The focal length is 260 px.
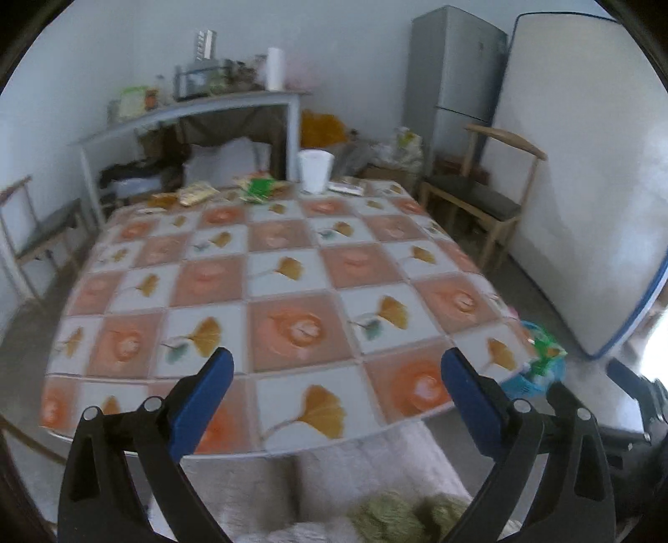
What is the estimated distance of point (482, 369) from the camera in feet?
0.72

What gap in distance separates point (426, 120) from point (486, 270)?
1181mm

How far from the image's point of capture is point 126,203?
1024 millimetres

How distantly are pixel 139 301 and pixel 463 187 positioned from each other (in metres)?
1.13

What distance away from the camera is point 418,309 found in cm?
28.6

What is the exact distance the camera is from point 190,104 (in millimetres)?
686

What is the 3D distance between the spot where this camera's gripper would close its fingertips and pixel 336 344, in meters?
0.11

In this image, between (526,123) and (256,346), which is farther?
(526,123)

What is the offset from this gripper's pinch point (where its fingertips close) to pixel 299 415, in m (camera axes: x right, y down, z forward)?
(-0.027, 0.072, 0.052)

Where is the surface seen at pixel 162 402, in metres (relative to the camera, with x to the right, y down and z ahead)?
(-0.056, 0.040, 0.063)

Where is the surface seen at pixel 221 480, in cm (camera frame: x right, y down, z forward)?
(-12.0, 21.3, 19.1)

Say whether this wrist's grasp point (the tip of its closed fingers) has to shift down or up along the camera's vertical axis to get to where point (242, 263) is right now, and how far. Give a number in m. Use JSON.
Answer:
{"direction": "up", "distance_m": 0.058}

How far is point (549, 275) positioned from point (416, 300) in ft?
4.13

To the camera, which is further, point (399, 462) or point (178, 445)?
point (399, 462)

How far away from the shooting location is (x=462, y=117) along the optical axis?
1384 mm

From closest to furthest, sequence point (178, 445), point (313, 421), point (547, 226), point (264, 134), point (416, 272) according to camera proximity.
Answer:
point (178, 445) < point (313, 421) < point (416, 272) < point (547, 226) < point (264, 134)

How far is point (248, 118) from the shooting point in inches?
59.33

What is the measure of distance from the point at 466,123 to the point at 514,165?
50.5 centimetres

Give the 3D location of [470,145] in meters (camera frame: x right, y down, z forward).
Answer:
(0.671, -0.668, 1.004)

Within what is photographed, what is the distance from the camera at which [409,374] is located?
218 mm

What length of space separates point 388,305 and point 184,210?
45.4 cm

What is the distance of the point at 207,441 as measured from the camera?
15.3cm

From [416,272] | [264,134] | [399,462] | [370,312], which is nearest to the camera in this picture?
[399,462]

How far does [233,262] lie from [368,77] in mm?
2180

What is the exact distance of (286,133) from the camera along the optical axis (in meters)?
1.46

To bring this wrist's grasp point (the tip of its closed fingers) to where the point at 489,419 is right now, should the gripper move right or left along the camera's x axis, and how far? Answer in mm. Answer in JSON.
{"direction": "right", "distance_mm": 50}

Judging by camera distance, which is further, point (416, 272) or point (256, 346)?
point (416, 272)
